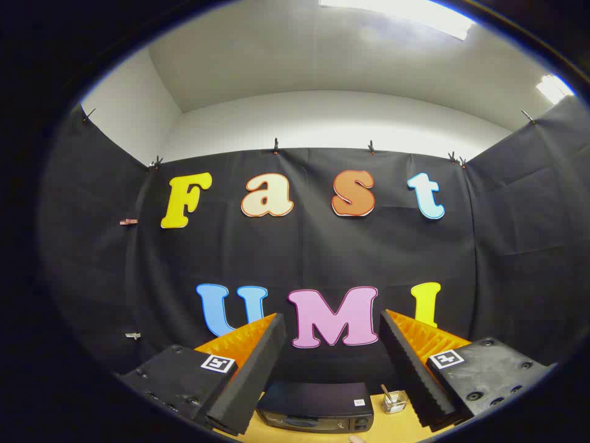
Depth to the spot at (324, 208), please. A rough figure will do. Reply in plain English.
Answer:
In this image, the depth of the spot at (324, 208) is roughly 788 mm.
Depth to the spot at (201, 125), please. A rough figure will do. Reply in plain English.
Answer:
In this image, the depth of the spot at (201, 125) is roughly 1591 mm.
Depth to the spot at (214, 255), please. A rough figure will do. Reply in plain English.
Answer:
In this image, the depth of the spot at (214, 255) is roughly 777 mm.
